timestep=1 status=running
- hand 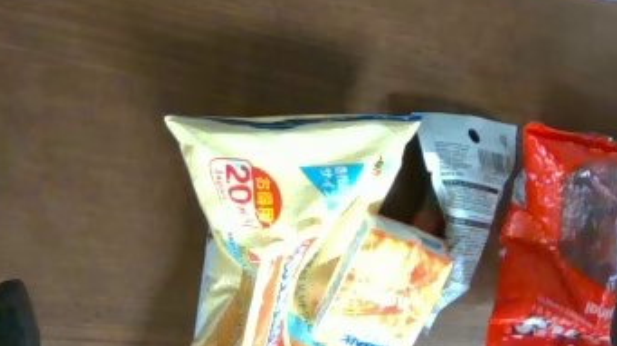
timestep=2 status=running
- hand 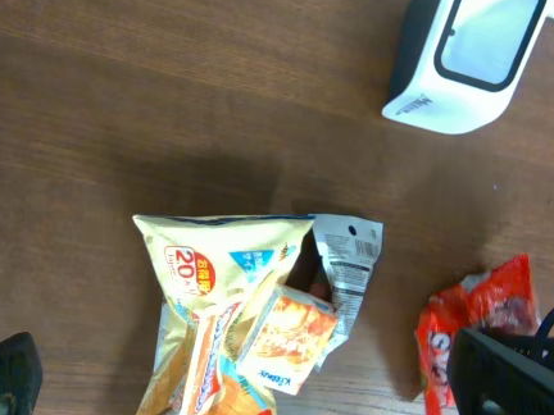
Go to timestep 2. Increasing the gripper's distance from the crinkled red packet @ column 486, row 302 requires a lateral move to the left.
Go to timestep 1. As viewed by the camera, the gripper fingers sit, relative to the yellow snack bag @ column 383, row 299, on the left.
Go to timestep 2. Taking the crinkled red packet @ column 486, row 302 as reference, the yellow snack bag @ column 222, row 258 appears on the left side in the photo.
